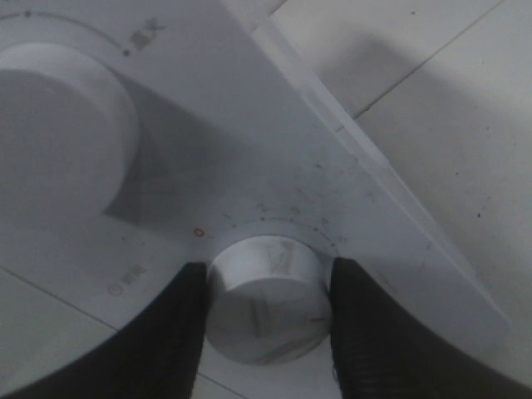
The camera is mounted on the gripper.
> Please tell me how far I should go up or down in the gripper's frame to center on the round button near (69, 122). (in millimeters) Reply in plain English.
It's 54 millimetres up.
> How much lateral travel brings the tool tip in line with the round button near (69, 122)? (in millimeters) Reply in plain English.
Probably 39 millimetres left.
